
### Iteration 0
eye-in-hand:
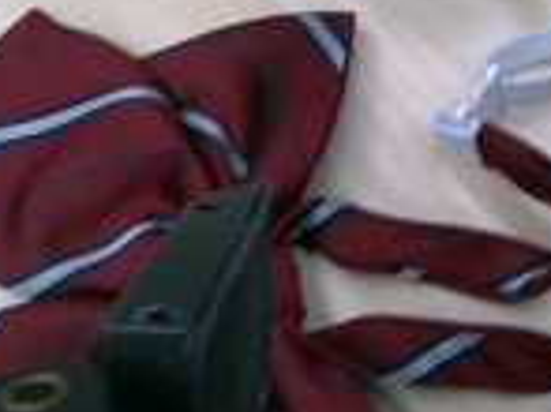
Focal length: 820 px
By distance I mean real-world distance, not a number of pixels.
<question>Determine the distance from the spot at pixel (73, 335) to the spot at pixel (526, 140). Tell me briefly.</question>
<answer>About 4.2 in, straight-line.</answer>
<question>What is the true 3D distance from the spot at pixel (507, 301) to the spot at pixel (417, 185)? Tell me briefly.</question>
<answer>Somewhere around 1.3 in.</answer>

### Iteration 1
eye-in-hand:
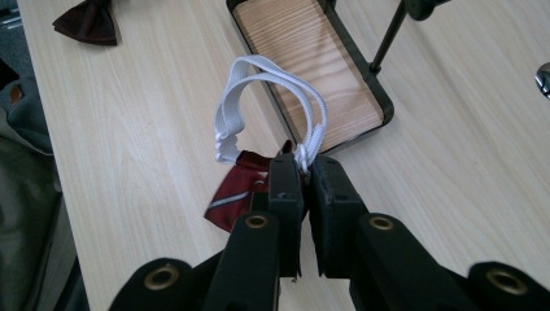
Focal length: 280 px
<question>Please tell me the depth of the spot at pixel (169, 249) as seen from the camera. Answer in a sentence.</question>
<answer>Its depth is about 10.3 in.</answer>

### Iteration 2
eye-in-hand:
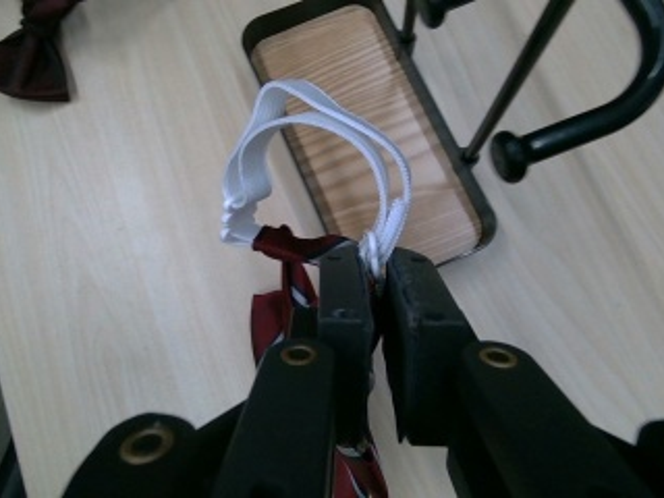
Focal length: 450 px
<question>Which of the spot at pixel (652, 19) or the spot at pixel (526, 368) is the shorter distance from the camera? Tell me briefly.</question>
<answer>Closer: the spot at pixel (526, 368)</answer>
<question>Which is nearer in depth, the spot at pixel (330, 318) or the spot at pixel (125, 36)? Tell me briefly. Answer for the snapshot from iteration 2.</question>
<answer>The spot at pixel (330, 318), it seems.</answer>

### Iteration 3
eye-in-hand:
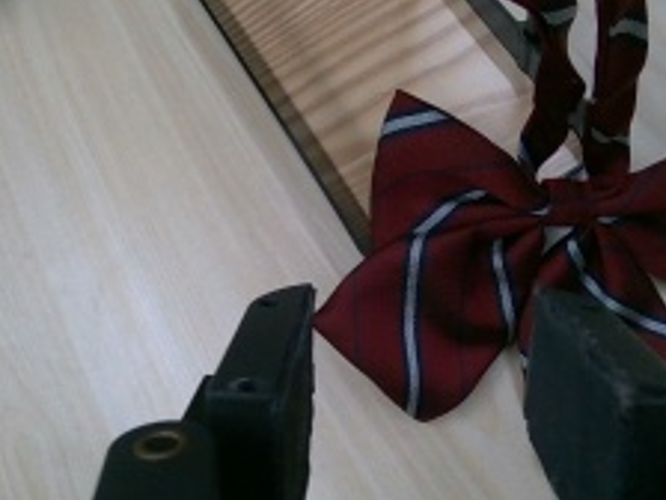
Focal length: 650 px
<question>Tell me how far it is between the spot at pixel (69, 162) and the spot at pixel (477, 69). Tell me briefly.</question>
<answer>Best guess: 7.2 in.</answer>
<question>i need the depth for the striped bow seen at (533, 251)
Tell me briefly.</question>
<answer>Approximately 8.7 in.</answer>
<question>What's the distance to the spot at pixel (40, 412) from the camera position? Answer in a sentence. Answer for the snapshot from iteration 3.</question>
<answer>Its depth is about 10.4 in.</answer>
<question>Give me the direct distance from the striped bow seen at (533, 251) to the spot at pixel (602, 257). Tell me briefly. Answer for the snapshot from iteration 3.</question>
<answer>Looks like 1.0 in.</answer>
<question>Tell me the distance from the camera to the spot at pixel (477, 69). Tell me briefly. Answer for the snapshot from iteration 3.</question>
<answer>Around 10.3 in.</answer>
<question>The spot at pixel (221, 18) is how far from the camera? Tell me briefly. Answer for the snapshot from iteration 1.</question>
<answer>About 12.5 in from the camera.</answer>
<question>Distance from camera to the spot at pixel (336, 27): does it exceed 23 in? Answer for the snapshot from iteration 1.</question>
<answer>no</answer>
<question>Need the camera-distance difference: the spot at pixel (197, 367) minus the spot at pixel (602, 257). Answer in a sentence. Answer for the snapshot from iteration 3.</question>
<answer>It's 1.4 in deeper.</answer>
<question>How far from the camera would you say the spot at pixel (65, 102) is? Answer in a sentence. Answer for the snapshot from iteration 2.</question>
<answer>I'd say 12.4 in.</answer>
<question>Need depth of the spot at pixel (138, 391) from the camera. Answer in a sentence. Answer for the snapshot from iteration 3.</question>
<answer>It's roughly 10.2 in from the lens.</answer>
